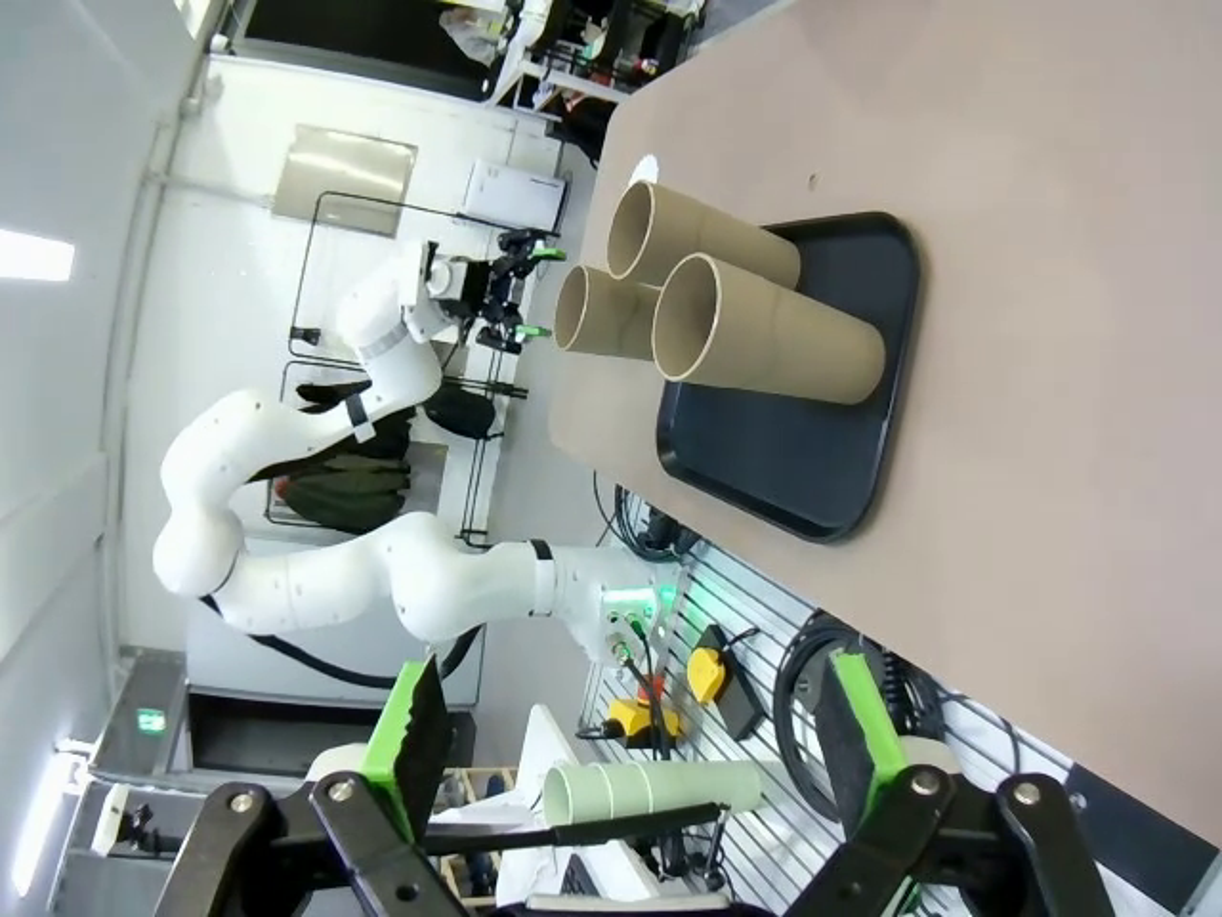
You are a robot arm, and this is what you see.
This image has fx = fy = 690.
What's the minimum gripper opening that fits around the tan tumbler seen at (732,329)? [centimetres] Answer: Something like 7 cm.
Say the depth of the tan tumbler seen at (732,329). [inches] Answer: About 16 in.
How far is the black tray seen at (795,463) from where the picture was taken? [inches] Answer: About 22 in from the camera.
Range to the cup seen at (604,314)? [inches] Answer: It's roughly 25 in from the lens.
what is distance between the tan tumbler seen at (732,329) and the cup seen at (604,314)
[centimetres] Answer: Straight line: 23 cm.
